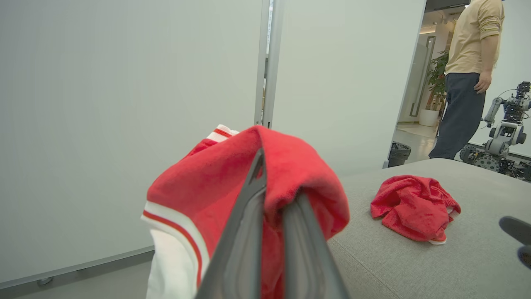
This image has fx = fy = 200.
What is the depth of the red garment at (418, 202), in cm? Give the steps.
True size ≈ 13.6 cm
Endpoints: (401, 234), (431, 178)
Size in the image = sqrt((431 - 401)^2 + (234 - 178)^2) = 64 px
Distance = focal length * true size / size in the image = 200 * 13.6 / 64 = 42.5 cm
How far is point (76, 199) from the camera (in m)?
0.536
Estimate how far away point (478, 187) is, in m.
0.661
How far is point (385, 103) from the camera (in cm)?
115.8
